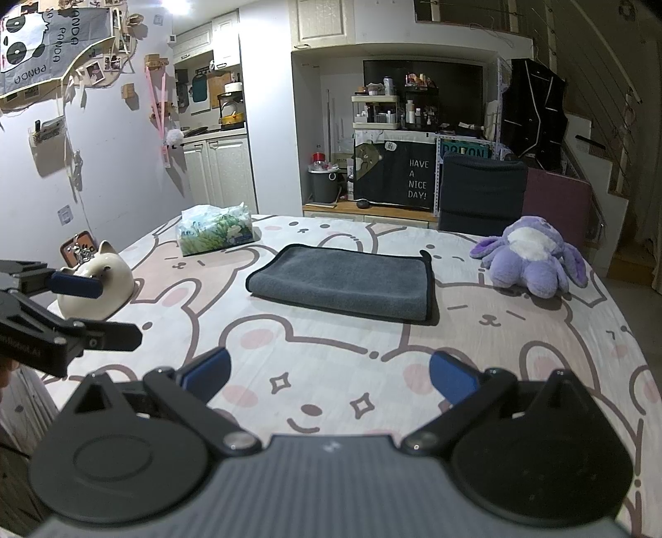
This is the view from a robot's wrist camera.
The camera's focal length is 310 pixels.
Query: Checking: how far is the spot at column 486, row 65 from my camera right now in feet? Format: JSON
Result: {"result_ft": 5.6}
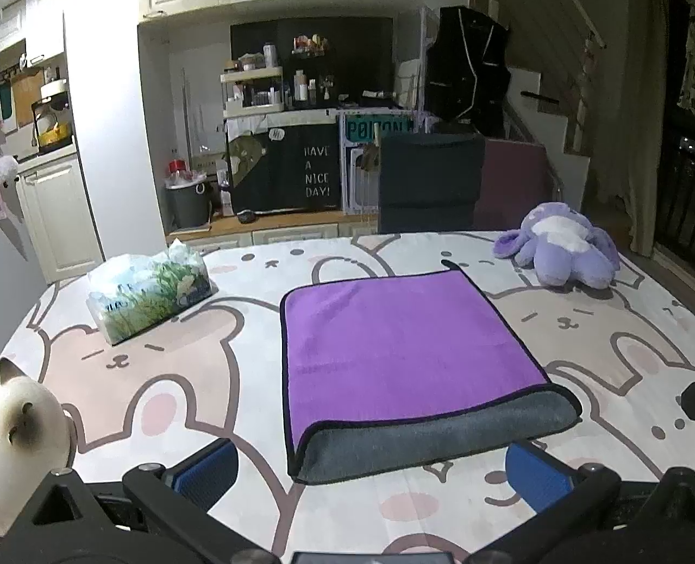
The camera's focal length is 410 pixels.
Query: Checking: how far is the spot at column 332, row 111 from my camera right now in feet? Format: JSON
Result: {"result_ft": 6.7}
